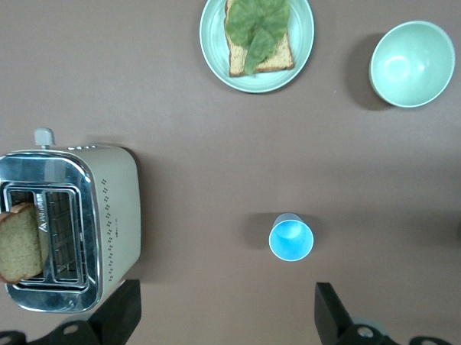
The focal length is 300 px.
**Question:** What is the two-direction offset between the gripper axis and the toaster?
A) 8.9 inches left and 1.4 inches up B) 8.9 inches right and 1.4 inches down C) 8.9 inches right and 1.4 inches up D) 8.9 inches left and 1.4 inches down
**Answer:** A

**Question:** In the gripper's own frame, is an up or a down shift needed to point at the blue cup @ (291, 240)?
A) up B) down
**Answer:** B

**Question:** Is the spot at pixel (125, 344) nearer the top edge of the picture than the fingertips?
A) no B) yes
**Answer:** A

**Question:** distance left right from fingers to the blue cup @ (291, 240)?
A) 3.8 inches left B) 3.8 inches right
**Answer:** B

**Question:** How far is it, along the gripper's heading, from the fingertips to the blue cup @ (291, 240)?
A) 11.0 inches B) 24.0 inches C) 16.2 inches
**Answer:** C

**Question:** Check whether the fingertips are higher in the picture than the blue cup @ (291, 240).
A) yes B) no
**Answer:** B

